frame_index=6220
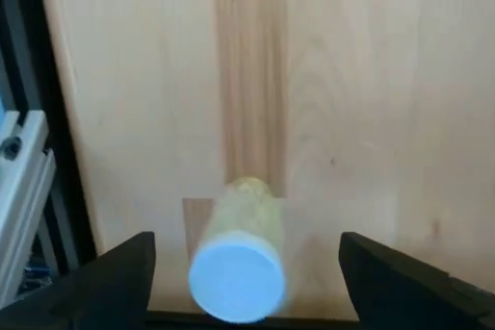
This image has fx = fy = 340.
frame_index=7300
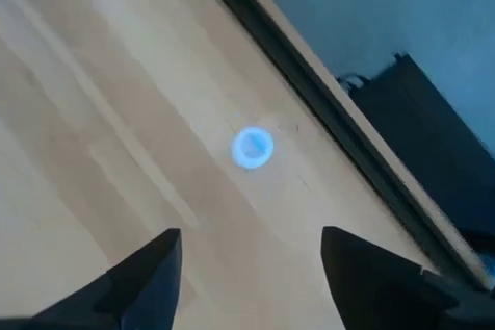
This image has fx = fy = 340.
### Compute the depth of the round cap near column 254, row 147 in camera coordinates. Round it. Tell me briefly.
0.26 m or so.

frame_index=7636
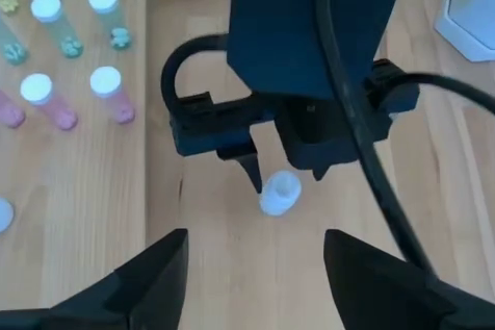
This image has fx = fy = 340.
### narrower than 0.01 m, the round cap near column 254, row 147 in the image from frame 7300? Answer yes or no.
No

